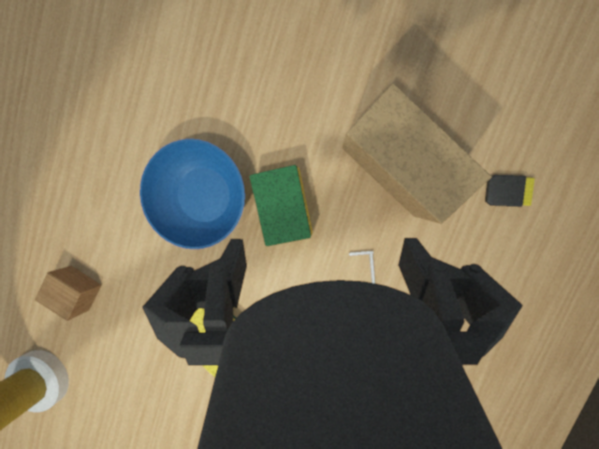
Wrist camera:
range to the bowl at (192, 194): 38.6 cm
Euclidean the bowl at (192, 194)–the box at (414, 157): 27.9 cm
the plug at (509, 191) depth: 34.0 cm
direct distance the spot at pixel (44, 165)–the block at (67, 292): 18.6 cm
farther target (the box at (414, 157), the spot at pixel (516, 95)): the spot at pixel (516, 95)
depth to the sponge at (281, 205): 34.4 cm
